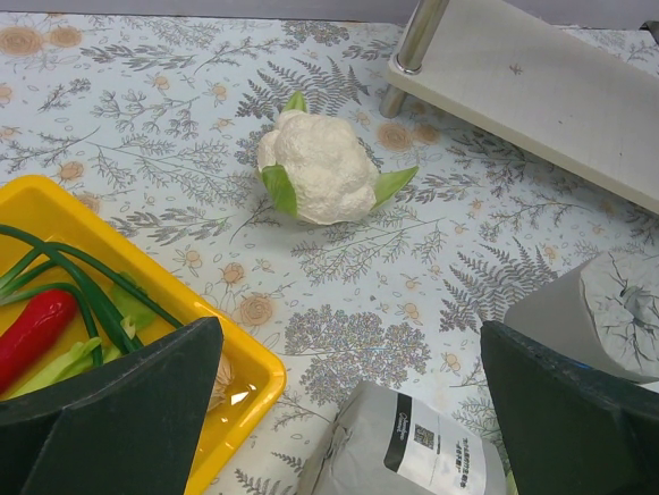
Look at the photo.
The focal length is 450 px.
**How much farther forward along the gripper's axis is the yellow tray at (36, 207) than the fingertips?**
approx. 164 mm

**Is the yellow tray to the gripper's left or to its right?**
left

